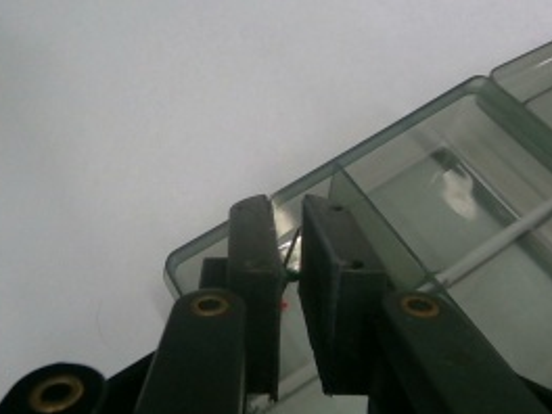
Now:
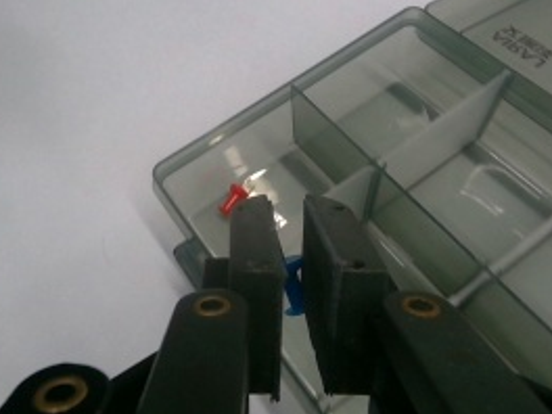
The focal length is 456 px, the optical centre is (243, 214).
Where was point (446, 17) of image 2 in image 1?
[511, 86]
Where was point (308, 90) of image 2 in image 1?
[350, 166]
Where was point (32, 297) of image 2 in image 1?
[8, 374]
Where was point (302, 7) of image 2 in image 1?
[339, 43]
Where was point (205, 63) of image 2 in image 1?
[226, 100]
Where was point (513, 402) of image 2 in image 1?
on the gripper
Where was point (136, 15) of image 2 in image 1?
[150, 33]
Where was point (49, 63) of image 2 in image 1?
[45, 81]
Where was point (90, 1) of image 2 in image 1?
[98, 9]
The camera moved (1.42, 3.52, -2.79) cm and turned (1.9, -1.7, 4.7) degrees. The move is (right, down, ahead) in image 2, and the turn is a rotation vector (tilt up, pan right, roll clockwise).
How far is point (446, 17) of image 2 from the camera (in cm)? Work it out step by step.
Match in image 1: (511, 86)
Lens distortion: small
With the camera's turn undone = (511, 86) rotated by (-1.9, 1.7, -4.7) degrees = (516, 78)
Parallax in x = 516 - 446 = 70 px
Pixels from centre = 516 - 243 = 273 px
Depth = (focal length × move right - pixels from centre × move ahead) / parallax = (456 × 1.42 - 273 × (-2.79)) / 70 = (647.52 - (-761.67)) / 70 = 1409.19 / 70 = 20.1 cm
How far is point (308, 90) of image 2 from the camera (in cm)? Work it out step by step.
Match in image 1: (350, 166)
Lens distortion: small
With the camera's turn undone = (350, 166) rotated by (-1.9, 1.7, -4.7) degrees = (360, 172)
Parallax in y = 172 - 90 = 82 px
Pixels from centre = 172 - 214 = -42 px
Depth = (focal length × move down - pixels from centre × move ahead) / parallax = (456 × 3.52 - (-42) × (-2.79)) / 82 = (1605.12 - 117.18) / 82 = 1487.94 / 82 = 18.1 cm
